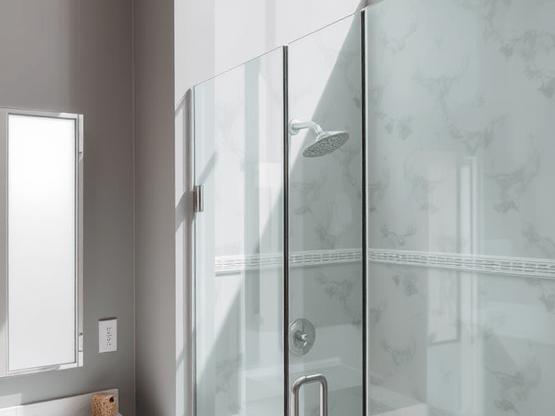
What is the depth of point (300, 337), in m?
1.60
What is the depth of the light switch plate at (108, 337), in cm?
222.1
